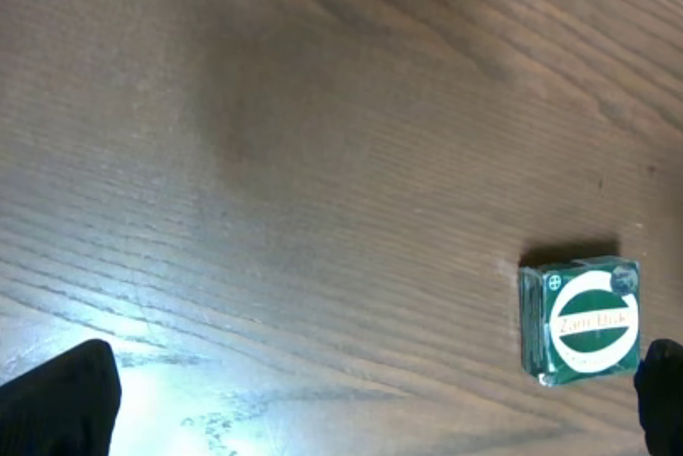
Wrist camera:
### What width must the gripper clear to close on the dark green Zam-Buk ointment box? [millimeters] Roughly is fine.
65 millimetres

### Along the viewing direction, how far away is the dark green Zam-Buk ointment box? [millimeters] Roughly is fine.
290 millimetres

